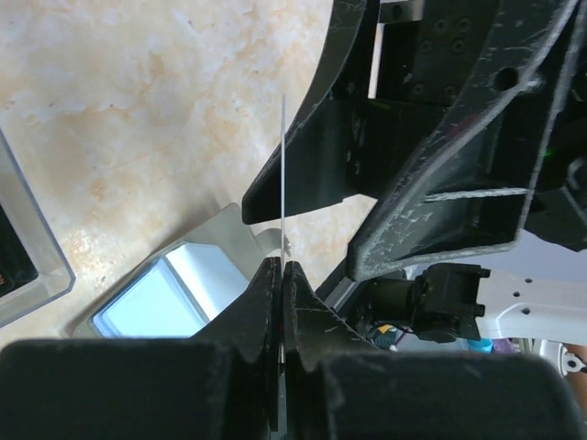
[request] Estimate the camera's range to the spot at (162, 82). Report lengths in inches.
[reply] 12.4
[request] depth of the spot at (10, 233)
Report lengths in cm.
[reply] 21.5
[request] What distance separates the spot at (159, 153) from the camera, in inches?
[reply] 12.3
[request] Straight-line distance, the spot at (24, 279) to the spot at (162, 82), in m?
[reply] 0.180
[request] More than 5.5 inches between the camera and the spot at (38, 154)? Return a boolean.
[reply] true
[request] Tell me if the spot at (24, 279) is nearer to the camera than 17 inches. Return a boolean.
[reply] true
